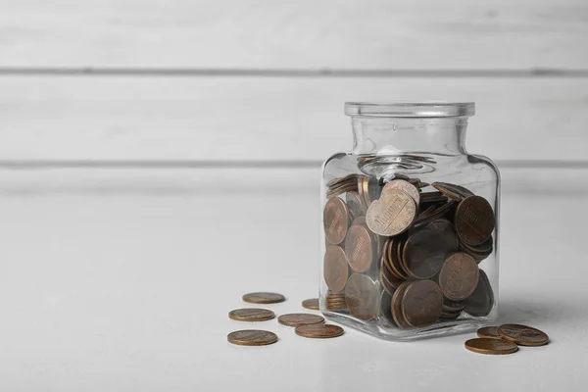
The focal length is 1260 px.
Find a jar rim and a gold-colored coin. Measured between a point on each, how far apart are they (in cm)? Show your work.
Jar rim: at (410, 109), depth ≈ 48.7 cm
Gold-colored coin: at (252, 337), depth ≈ 48.2 cm
Gap in the image plane ≈ 10.7 cm
Depth gap = 48.7 - 48.2 = 0.5 cm
Total distance = √(gap in the image plane² + depth gap²) = √(10.7² + 0.5²) = 10.7 cm
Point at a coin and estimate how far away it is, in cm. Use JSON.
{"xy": [522, 335], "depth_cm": 48.3}
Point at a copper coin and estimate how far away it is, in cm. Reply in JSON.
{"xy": [474, 220], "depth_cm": 48.2}
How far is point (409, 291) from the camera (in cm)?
46.9
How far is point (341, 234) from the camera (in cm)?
49.5
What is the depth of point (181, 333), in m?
0.49
